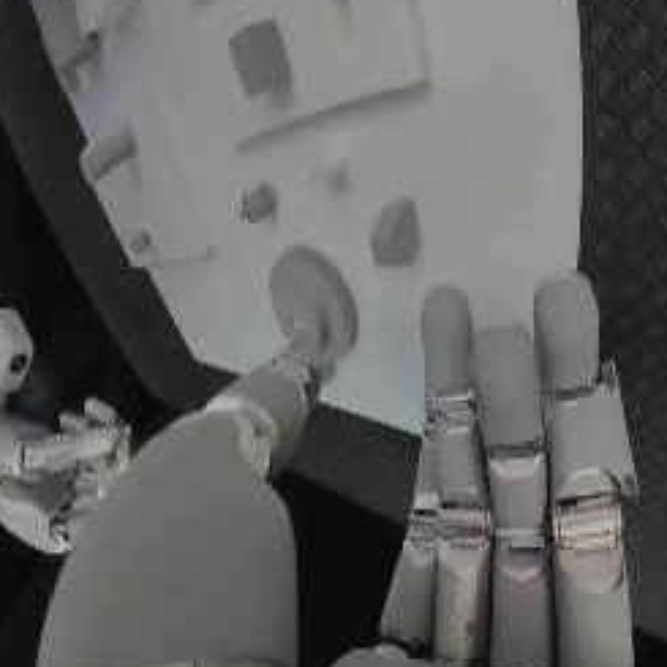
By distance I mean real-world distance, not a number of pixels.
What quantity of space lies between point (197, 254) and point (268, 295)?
6.5 cm

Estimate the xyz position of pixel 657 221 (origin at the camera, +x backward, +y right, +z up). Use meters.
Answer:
(-0.098, 0.110, 0.038)

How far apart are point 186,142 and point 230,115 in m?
0.050

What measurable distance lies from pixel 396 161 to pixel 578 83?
0.075 m

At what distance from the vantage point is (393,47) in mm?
119

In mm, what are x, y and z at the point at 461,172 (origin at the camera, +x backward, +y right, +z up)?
(-135, 48, 51)

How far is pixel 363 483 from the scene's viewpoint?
33.7 centimetres

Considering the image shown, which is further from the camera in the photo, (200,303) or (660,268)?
(200,303)

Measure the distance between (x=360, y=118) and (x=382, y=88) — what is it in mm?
21

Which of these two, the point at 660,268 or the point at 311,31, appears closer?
the point at 660,268

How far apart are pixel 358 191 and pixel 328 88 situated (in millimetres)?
41

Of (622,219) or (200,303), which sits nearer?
(622,219)

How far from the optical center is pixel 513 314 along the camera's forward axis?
0.150m

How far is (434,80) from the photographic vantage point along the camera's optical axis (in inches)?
4.88

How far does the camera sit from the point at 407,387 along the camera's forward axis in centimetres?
22.2

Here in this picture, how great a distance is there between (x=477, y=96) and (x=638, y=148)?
5.6 centimetres

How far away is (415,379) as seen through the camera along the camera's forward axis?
0.697 ft

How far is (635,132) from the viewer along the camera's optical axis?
0.301 feet

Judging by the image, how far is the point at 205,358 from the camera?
40.3cm

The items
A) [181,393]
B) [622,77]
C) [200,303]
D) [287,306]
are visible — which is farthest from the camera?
[181,393]

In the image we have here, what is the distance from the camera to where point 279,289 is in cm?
22.2

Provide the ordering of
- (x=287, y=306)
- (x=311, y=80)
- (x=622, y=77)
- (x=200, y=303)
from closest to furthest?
(x=622, y=77) < (x=311, y=80) < (x=287, y=306) < (x=200, y=303)

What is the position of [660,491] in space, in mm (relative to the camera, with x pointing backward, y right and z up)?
(-136, 169, -56)
